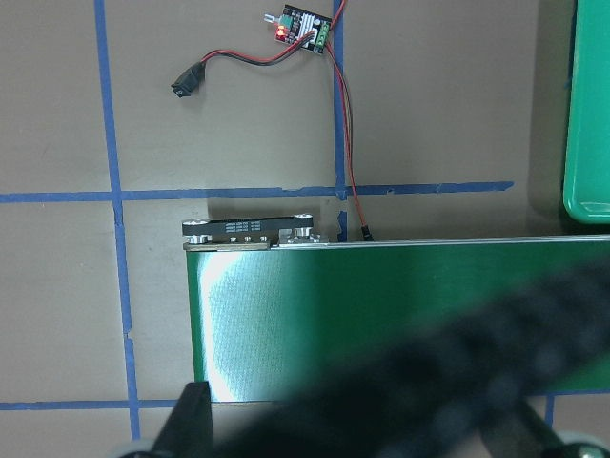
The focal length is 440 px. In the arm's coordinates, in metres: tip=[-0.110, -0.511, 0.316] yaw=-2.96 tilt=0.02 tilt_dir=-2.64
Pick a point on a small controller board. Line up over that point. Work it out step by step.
Small controller board: pixel (295, 23)
Going straight down, the gripper lands at: (317, 263)
Gap right in the image ≈ -0.014 m
Gap up in the image ≈ 0.234 m
Image right, in the arm's axes = (cos(yaw), sin(yaw)) = (cos(-2.96), sin(-2.96)) = (-0.984, -0.181)
Image up, in the arm's axes = (-sin(yaw), cos(yaw)) = (0.181, -0.984)
Move = gap right × image right + gap up × image up = -0.014 × (-0.984, -0.181) + 0.234 × (0.181, -0.984) = (0.056, -0.228) m
New position = tip + move = (-0.110, -0.511) + (0.056, -0.228) = (-0.054, -0.739) m
Length of the move = √(0.056² + (-0.228)²) = 0.235 m
Already lined up (within 0.02 m)? 0.235 ≥ 0.02, so no
